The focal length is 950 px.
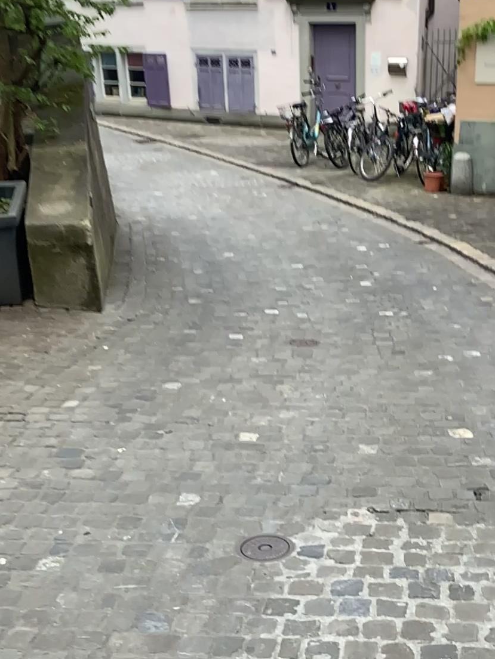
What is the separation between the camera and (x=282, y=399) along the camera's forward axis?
4462 millimetres

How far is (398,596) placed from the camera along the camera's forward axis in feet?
8.91

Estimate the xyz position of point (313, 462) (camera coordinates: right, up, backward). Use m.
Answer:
(0.26, -0.53, -3.73)

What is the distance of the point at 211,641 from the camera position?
254 centimetres

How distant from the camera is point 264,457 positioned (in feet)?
12.4

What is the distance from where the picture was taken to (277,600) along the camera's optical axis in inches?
107

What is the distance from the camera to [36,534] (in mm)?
3197

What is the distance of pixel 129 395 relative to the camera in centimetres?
456

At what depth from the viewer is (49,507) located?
11.1 ft

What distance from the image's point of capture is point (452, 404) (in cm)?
433
